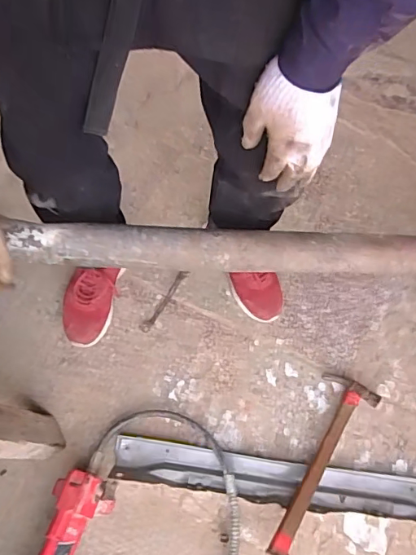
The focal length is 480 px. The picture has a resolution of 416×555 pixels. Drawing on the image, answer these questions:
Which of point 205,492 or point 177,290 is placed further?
point 177,290

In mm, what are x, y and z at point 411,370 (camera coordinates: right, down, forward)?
(454, 208, 1054)

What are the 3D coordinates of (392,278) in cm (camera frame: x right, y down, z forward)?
(45.7, 0.3, 118.1)

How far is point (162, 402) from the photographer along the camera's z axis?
992 mm

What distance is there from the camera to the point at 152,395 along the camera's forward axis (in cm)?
99.4

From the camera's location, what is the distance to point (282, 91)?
1.879 ft

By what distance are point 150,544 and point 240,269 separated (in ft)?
1.802

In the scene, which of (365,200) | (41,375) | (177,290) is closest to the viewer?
(41,375)

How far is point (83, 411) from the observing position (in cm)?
98.5

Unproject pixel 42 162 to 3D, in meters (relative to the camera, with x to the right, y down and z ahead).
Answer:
(-0.230, -0.159, 0.685)

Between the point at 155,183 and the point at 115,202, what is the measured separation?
16.73 inches

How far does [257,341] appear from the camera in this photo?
107.0 centimetres

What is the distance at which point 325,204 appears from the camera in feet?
4.187

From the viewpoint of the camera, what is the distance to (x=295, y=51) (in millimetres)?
533

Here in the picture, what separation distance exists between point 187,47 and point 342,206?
0.795 m

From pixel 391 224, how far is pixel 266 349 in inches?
20.31

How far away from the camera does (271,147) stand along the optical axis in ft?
2.039

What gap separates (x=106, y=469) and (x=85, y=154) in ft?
1.917

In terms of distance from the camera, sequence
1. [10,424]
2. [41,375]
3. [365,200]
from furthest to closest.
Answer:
[365,200]
[41,375]
[10,424]

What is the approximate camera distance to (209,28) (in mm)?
558

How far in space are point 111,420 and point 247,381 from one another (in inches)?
11.68

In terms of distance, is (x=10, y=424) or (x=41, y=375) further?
(x=41, y=375)
